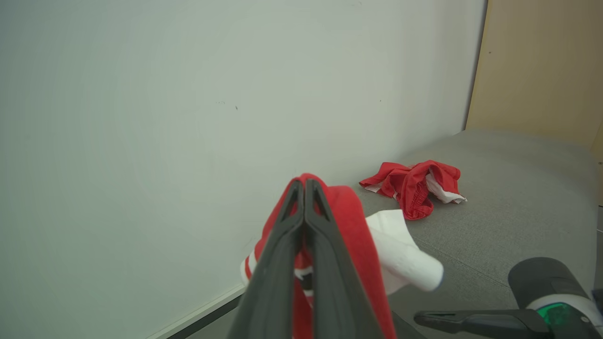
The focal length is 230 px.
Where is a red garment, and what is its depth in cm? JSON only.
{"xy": [403, 182], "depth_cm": 53.4}
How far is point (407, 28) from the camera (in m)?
0.808
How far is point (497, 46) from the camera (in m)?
1.070
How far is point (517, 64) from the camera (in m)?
1.027
